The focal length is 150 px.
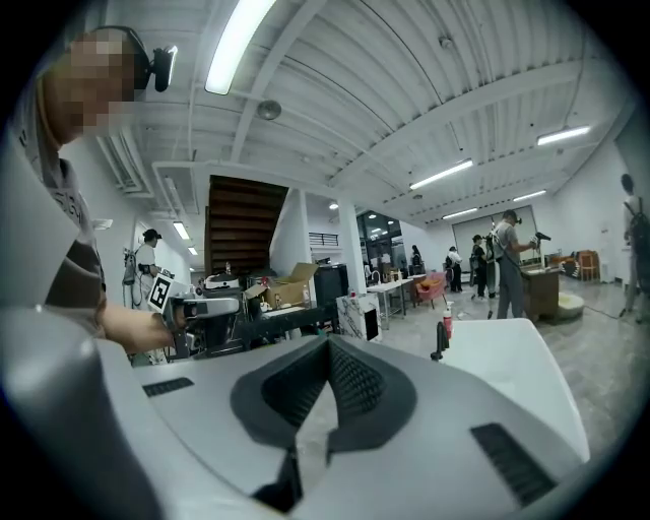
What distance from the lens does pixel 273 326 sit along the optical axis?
47.89 inches

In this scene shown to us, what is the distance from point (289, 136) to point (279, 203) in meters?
1.254

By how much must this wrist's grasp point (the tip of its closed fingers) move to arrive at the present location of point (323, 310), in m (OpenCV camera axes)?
(-0.040, 0.480, 1.458)

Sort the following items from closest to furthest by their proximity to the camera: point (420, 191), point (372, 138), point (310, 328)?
point (372, 138) → point (310, 328) → point (420, 191)

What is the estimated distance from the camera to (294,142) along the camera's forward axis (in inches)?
66.15

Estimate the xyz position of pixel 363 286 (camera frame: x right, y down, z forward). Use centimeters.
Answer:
(62.9, 49.1, 268.9)

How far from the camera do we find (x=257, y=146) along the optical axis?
1619mm

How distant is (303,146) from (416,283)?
13.365ft

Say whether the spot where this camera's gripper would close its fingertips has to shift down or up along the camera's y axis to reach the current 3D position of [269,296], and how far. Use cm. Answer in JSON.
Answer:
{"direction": "down", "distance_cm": 37.6}

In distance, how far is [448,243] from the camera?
506.6cm

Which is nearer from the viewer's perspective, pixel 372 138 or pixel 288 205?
pixel 372 138

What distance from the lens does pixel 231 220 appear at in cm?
248.6

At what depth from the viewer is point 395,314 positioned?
3402 mm

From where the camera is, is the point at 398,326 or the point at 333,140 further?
the point at 398,326

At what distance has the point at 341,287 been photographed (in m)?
2.854

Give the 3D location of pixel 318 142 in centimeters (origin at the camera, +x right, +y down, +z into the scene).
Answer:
(-12.7, -154.3, 173.4)

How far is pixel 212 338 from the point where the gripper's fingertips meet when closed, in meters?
0.277

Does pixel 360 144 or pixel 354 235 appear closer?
pixel 360 144

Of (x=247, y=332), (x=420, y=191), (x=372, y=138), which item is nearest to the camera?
(x=247, y=332)

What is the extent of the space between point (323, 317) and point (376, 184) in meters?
2.780

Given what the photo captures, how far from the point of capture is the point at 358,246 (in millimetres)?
2782

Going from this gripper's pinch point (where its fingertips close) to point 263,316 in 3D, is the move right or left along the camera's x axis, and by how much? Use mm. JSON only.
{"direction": "left", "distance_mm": 664}

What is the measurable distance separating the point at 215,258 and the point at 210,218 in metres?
0.930

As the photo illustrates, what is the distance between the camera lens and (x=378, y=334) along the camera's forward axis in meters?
2.109

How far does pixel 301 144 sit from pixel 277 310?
6.844 feet

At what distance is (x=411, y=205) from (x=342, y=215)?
266.9 centimetres

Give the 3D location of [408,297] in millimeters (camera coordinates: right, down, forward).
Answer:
(2348, 1090, 4099)
